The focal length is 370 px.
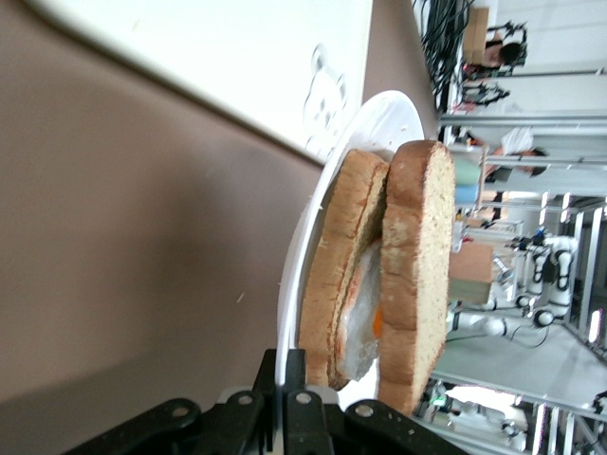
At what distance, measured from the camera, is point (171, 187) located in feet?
0.65

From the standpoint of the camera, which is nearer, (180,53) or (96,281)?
(96,281)

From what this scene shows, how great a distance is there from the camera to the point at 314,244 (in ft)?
0.56

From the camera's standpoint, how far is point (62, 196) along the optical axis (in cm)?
14.5

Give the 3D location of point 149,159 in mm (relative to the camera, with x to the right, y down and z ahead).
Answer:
(-78, -36, 182)

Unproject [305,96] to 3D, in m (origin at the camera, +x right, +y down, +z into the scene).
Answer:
(-0.001, -0.122, 0.331)

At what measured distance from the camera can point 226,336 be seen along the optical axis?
0.845 ft

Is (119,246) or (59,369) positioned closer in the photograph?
(59,369)

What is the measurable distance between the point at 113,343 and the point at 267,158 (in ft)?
0.55

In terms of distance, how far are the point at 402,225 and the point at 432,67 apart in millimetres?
1026

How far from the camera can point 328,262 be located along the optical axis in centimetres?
16.5

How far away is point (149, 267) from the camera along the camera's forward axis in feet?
0.62

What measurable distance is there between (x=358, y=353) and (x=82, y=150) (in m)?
0.15

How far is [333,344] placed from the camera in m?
0.16

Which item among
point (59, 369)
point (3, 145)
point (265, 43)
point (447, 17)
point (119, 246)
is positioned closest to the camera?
point (3, 145)

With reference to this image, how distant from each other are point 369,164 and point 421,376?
0.11 metres

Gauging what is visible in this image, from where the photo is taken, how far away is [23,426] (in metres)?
0.14

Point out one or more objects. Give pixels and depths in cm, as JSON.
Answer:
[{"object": "fried egg", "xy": [364, 312], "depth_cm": 18.0}]
